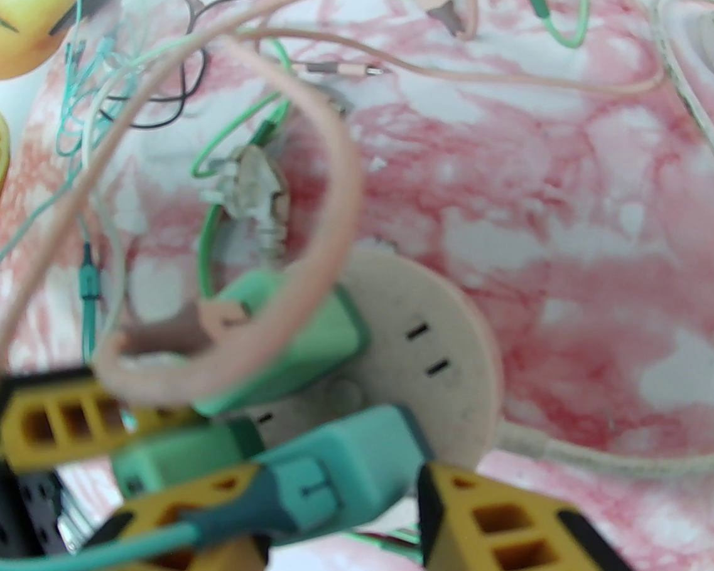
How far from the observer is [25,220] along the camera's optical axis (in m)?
0.34

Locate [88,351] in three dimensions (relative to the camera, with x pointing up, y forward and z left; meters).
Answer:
(-0.045, 0.240, 0.183)

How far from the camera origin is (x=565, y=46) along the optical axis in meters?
0.14

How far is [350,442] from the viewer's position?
0.09 meters

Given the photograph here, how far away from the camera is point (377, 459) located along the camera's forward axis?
87mm

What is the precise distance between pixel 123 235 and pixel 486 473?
24.8 centimetres

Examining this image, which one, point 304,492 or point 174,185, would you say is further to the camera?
point 174,185

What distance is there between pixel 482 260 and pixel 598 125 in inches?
2.87

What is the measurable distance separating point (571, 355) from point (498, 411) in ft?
0.13

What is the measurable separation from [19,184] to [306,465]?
20.54 inches

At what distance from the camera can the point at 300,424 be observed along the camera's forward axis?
0.14 metres

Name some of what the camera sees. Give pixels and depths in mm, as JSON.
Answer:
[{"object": "teal plug", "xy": [353, 457], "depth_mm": 84}, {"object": "round socket", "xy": [434, 335], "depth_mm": 123}]

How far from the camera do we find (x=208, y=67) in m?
0.22

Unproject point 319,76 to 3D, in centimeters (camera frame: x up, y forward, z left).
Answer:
(10.3, 18.7, 1.8)

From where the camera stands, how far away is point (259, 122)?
200mm

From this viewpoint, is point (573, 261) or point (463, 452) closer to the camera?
point (463, 452)

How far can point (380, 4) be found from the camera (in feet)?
0.58
